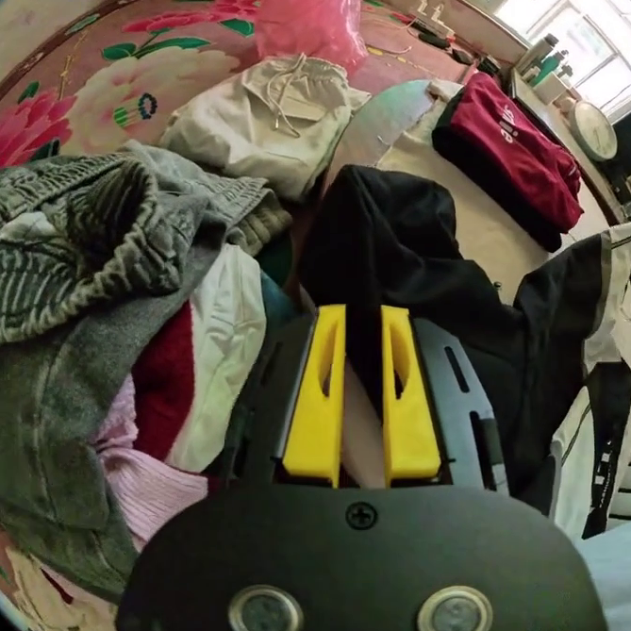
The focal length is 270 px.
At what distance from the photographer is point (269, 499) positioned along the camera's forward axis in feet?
0.169

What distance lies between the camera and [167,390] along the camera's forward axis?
177 millimetres

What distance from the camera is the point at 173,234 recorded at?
0.177m

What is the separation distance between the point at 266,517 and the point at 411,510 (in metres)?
0.031

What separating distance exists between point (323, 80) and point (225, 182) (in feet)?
1.067

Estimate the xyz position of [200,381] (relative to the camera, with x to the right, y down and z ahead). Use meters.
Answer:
(-0.089, 0.049, 0.193)

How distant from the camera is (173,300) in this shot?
179mm

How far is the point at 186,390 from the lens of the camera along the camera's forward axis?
0.181 m

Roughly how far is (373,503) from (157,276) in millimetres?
183

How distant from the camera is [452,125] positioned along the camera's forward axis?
0.337m

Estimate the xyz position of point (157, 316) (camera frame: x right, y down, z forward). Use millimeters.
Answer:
(-108, 1, 167)

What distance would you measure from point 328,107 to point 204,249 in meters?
0.383

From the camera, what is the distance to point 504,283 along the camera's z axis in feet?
1.175

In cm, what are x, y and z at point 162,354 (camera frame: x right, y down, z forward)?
(-11.0, 2.7, 17.6)

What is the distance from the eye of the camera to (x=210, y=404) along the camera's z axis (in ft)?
0.642

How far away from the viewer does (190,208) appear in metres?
0.190

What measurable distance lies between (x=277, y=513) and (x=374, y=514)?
2.1 centimetres

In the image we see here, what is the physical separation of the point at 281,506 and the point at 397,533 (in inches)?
0.98
